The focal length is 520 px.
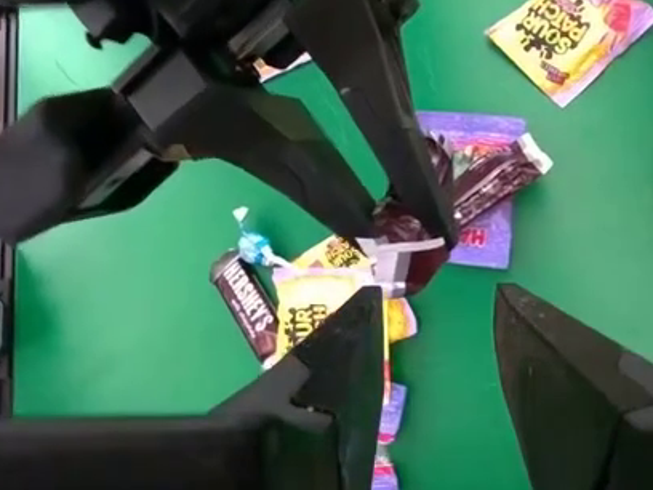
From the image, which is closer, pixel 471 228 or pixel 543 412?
pixel 543 412

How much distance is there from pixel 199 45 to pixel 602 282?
246 mm

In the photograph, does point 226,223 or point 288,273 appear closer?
point 288,273

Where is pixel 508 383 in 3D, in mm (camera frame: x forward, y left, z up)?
(93, -33, -25)

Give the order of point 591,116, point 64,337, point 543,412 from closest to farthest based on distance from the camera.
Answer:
point 543,412 → point 591,116 → point 64,337

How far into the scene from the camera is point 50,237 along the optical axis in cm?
45.3

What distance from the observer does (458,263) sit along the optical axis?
30.9 centimetres

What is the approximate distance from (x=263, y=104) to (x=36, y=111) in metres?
0.060

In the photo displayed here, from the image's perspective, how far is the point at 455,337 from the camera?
1.010 feet

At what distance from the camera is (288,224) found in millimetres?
368

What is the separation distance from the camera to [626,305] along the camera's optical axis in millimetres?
273

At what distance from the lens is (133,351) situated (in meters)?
0.398

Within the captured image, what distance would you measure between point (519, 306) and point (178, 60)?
106 millimetres

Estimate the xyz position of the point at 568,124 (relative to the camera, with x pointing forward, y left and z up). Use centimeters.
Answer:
(30.5, -14.9, 7.4)

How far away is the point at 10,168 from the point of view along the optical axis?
15.3 cm

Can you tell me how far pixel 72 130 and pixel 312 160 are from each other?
0.067m

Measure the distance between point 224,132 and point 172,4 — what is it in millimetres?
33

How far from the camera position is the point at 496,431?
11.36 inches

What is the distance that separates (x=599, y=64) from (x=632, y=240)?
0.363ft

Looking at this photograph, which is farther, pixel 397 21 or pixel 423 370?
pixel 423 370

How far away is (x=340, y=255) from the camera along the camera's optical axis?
0.336 metres

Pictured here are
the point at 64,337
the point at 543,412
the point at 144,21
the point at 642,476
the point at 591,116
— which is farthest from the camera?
the point at 64,337

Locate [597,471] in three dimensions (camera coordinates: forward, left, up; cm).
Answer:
(6.2, -3.4, -2.8)
